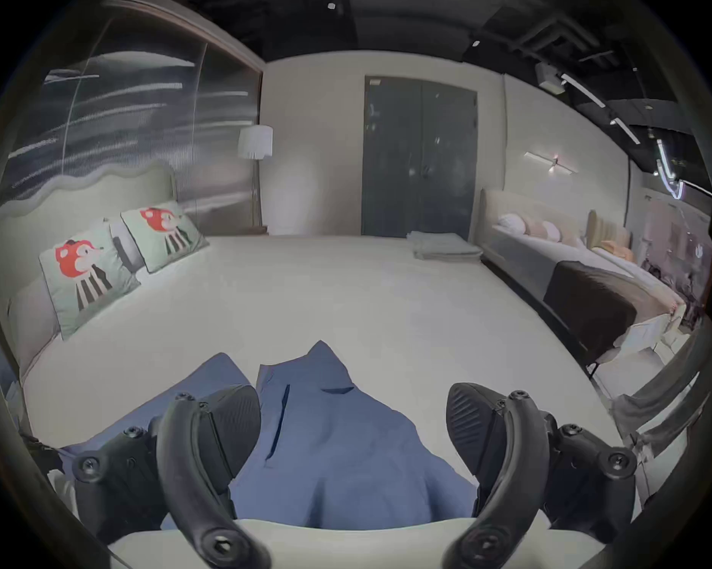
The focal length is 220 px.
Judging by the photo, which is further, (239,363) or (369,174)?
(369,174)

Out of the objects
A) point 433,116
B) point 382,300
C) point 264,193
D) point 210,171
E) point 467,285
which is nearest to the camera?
point 382,300

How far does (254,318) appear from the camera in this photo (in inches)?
18.02

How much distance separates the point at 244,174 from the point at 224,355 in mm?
2535

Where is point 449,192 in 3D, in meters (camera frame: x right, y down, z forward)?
(1.176, -1.157, 2.404)

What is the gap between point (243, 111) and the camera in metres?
1.789

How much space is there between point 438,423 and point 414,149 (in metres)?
2.758

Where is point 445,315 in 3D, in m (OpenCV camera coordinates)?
(0.215, 0.074, 0.489)

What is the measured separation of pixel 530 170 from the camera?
205.4 cm

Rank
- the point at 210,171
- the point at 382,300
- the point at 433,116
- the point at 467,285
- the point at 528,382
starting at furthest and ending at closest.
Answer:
the point at 433,116 → the point at 210,171 → the point at 467,285 → the point at 382,300 → the point at 528,382

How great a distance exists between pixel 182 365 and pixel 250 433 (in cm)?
36.8

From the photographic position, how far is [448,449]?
20.7 cm

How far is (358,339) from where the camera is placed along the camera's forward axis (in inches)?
16.18

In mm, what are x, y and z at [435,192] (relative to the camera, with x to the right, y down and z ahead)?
(990, -1145, 2427)

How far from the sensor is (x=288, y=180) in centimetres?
247.8

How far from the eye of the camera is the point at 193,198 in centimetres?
143.5

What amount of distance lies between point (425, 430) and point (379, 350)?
0.562 feet

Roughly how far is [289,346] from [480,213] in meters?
2.832

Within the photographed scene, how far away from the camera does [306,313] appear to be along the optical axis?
487mm

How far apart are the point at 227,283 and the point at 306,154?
2366mm

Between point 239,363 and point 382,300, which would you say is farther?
point 382,300

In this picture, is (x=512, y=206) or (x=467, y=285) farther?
(x=512, y=206)

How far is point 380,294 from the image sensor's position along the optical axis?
1.897 feet
